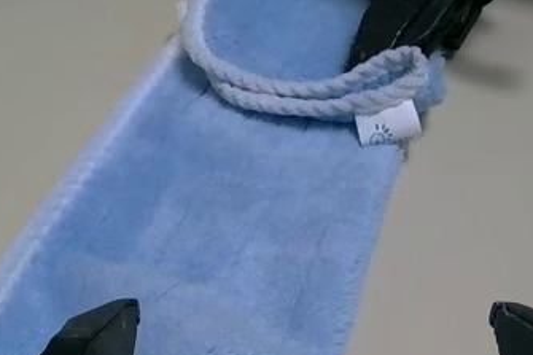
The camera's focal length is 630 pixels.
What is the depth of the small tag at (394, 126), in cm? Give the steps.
True span ≈ 2.2 cm
Edges: (359, 137), (418, 119)
Apparent span = √((418 − 359)² + (137 − 119)²) = 62 px
Distance from the camera = focal length × true span ÷ apparent span = 630 × 2.2 ÷ 62 = 22.4 cm
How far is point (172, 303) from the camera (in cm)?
18.3
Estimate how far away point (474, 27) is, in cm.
28.3
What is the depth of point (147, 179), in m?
0.22
